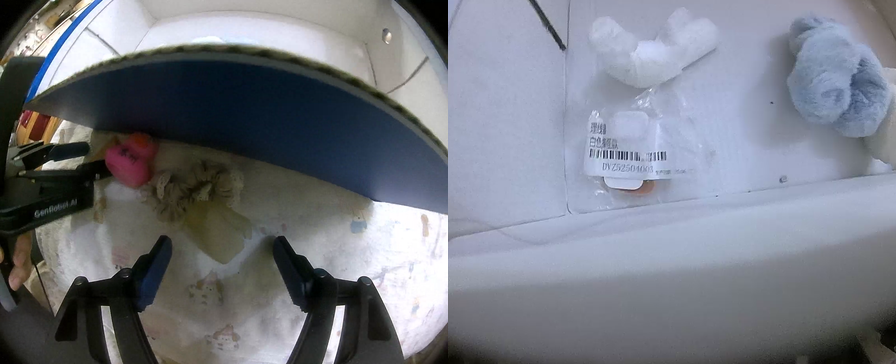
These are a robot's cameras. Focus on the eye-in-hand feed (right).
Judging by eye, the barcode label at [628, 153] is 116 mm from the camera.
A string stretched from the barcode label at [628, 153] to the light blue fluffy toy at [838, 85] would measure 111 mm.
Of the light blue fluffy toy at [838, 85] and the surface at [726, 71], the more remote from the camera is the surface at [726, 71].
The camera is separated from the surface at [714, 157] by 125 mm.
The surface at [641, 195] appears at a camera distance of 122 mm.
Seen from the camera, the surface at [688, 96] lies at a depth of 129 mm.
The 3D distance between the surface at [726, 71] and the surface at [714, 157] comes to 54 mm.
The camera is separated from the surface at [841, 66] by 89 mm.
